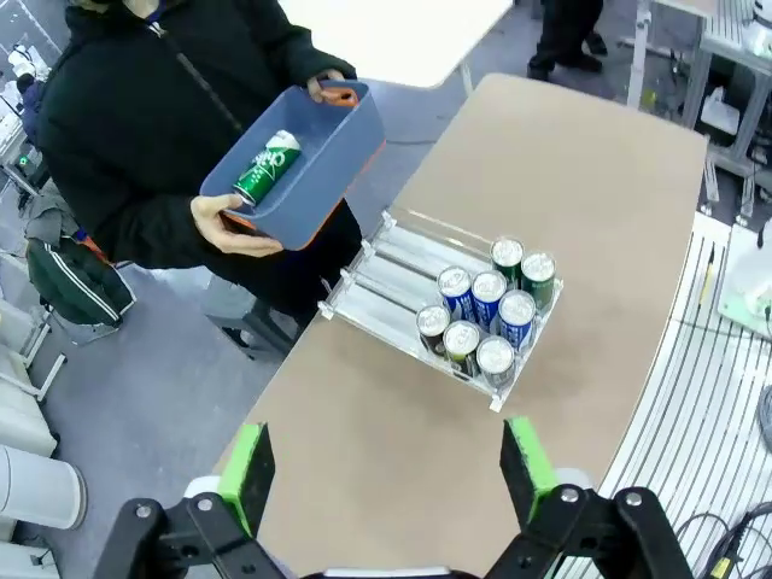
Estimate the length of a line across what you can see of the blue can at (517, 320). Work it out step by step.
Physical span ≈ 4.8 cm
Edges: (499, 320), (533, 320)
Span in pixels = 533 − 499 = 34 px
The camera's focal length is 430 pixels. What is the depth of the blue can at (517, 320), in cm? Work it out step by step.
Depth = focal length × physical span ÷ span in pixels = 430 × 4.8 ÷ 34 = 60.7 cm
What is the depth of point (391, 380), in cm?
74.1
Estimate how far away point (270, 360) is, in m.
1.84
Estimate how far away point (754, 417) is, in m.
0.62
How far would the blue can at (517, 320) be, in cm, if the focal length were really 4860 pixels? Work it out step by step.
Depth = focal length × physical span ÷ span in pixels = 4860 × 4.8 ÷ 34 = 686.1 cm
